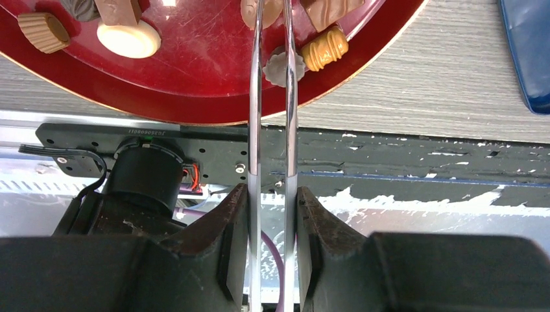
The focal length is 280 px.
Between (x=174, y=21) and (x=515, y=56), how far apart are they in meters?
0.25

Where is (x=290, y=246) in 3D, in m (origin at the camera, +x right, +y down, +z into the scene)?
(0.007, 0.040, 0.126)

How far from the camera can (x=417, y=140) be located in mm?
280

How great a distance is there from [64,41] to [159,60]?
0.06 m

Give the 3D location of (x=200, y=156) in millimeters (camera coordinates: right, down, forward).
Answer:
(-75, -2, 282)

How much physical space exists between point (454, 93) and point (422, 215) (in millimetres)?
205

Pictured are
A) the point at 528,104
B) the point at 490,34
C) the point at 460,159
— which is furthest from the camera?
the point at 460,159

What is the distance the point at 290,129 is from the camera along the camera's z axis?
118 millimetres

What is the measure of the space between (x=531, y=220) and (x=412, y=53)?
0.37m

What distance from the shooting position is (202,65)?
0.21 m

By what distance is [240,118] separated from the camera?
8.87 inches

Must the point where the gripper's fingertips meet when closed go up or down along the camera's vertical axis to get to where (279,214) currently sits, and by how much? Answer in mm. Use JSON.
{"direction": "down", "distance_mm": 58}

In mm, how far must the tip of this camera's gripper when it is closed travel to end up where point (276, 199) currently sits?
202

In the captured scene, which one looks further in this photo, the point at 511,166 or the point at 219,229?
the point at 511,166

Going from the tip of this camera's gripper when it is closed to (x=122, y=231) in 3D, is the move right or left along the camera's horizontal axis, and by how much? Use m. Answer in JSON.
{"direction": "left", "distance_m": 0.096}

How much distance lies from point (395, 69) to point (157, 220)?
0.22m

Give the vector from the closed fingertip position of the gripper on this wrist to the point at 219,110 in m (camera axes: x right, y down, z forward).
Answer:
(-0.043, -0.056, 0.080)

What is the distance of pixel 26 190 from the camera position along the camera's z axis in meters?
0.33

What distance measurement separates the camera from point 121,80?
0.22 metres

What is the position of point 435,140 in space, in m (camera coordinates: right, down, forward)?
(0.162, -0.018, 0.281)

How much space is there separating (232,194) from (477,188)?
339 mm

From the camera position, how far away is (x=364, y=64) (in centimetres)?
18.6

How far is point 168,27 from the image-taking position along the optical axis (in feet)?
0.63

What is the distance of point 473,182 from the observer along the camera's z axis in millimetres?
332

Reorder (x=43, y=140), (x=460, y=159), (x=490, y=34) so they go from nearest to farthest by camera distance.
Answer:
1. (x=490, y=34)
2. (x=43, y=140)
3. (x=460, y=159)

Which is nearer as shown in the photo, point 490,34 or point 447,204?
point 490,34

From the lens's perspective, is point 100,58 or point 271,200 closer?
point 100,58
